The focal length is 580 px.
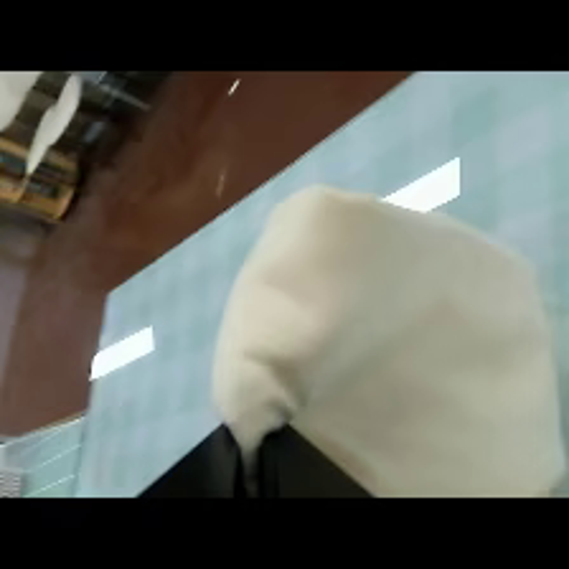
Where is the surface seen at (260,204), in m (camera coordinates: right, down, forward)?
(0.015, -0.130, 0.676)

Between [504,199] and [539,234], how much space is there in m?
0.04

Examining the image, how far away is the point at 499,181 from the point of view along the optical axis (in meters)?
0.41

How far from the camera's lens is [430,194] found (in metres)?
0.46

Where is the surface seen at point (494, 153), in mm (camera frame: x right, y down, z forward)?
(176, -116, 417)

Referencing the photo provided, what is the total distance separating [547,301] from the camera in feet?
1.20

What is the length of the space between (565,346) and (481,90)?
0.21 meters

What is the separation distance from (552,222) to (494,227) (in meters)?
0.04

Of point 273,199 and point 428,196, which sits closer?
point 428,196

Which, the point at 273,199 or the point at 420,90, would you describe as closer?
the point at 420,90

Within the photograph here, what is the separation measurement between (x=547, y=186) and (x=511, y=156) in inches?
1.52

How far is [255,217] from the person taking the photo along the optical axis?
677 mm

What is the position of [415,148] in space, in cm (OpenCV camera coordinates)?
(13.9, -13.8, 48.1)

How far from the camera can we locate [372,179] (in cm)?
52.2

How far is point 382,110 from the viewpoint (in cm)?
53.6

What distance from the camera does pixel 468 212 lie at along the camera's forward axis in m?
0.43

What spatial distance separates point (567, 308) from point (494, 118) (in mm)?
156

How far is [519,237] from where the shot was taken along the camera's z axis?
0.39m

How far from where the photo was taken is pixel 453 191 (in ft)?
1.45

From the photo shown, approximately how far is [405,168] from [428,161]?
24mm
